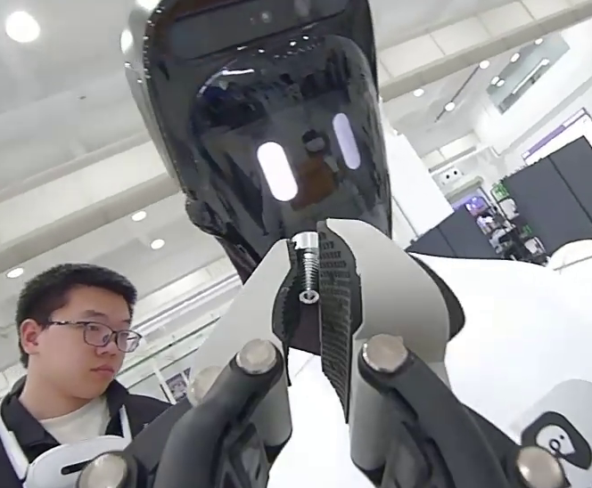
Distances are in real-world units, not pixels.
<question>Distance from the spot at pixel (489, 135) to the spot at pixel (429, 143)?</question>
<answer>About 3.0ft, straight-line.</answer>
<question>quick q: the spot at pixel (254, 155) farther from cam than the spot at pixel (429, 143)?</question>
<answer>no</answer>
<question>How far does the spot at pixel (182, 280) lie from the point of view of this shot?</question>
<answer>It's 20.9ft away.</answer>
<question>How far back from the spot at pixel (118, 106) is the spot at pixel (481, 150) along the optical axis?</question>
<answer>That's about 5.4ft.</answer>
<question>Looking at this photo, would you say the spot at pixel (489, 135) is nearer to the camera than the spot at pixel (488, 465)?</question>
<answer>no</answer>
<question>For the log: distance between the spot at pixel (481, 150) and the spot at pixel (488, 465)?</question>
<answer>Best guess: 22.0ft.</answer>
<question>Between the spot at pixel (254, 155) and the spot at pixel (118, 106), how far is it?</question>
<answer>The distance is about 15.4ft.</answer>
